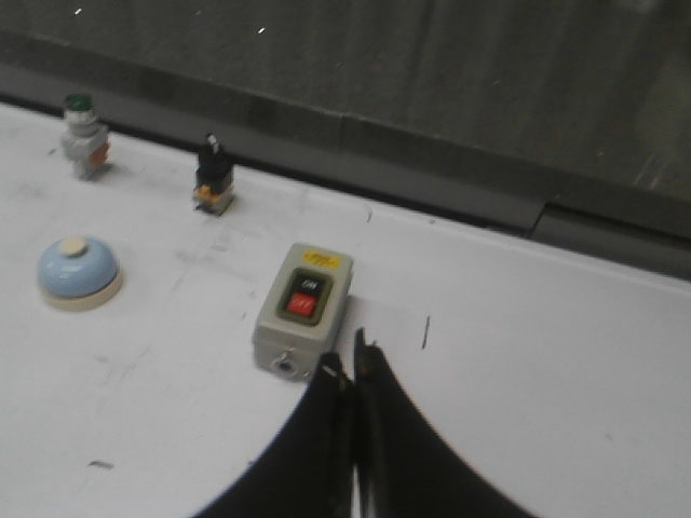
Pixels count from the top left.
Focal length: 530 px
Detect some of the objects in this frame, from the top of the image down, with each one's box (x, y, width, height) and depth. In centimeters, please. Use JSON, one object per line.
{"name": "blue round button", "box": [38, 236, 80, 62], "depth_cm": 41.3}
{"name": "gray switch box", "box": [253, 243, 100, 138], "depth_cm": 38.3}

